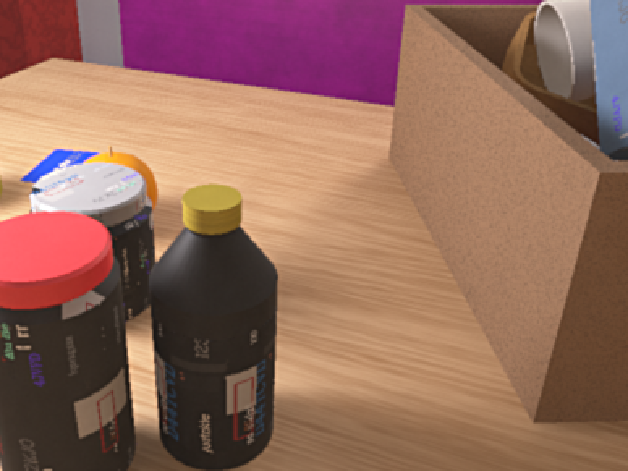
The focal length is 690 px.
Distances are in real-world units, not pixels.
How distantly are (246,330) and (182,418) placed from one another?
69mm

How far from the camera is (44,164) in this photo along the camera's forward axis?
72.4 cm

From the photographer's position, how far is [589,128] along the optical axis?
0.58m

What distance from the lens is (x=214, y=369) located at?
35.5cm

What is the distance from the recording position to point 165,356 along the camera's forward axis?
1.185 ft

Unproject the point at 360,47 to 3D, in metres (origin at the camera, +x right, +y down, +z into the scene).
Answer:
(0.075, -0.311, 1.134)

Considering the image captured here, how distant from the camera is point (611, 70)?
45.9cm

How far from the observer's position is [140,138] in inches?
31.50

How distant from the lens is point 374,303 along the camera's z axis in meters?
0.54

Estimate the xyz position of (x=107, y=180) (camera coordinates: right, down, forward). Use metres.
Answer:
(-0.149, -0.039, 0.482)

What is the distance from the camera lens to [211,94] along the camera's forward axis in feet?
3.11

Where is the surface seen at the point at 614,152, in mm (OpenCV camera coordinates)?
(189, -53, 453)

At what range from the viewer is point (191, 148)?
78.2 cm
